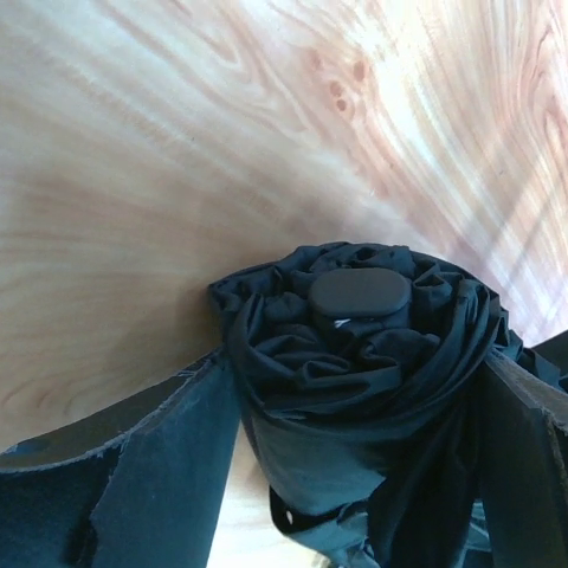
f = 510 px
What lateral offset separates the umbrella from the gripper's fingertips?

0.004 meters right

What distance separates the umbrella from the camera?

0.122 meters

